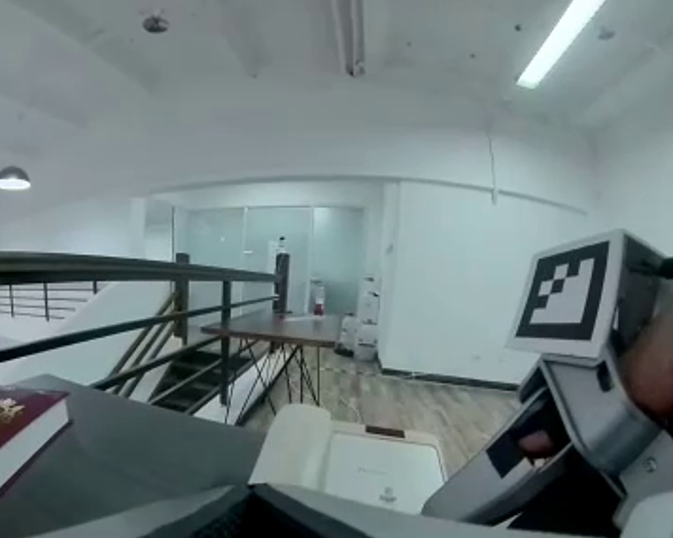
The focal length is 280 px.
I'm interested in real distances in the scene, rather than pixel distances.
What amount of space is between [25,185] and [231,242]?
142.13 inches

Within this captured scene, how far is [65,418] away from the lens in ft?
0.741

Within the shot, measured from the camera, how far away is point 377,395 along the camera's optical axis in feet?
8.497

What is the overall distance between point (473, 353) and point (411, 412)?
1.436 metres

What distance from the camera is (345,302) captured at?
5.382 m

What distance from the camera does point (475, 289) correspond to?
3.356 meters

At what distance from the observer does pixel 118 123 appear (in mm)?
3419

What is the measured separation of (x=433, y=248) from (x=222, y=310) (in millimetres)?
2540

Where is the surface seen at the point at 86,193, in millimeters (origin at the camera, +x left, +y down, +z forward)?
(3743, -1474, 3460)

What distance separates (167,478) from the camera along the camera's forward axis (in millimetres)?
196

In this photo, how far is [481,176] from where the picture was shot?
130.32 inches

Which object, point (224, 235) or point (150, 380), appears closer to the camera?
point (150, 380)

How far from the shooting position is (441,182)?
3318 mm

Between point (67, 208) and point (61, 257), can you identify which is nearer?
point (61, 257)

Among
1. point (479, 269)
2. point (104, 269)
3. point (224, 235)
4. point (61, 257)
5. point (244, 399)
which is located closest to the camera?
point (61, 257)

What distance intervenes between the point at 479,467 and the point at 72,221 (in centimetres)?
570.8

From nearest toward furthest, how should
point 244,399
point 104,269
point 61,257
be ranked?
point 61,257
point 104,269
point 244,399

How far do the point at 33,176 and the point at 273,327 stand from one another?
19.380 ft

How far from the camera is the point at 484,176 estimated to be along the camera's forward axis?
330.9cm

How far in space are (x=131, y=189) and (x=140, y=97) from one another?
1.423 m

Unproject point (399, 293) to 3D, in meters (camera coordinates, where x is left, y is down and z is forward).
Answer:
(-0.723, 0.265, 3.390)

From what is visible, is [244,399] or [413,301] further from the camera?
[413,301]

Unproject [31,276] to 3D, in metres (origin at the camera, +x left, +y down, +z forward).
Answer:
(0.692, -0.033, 0.431)
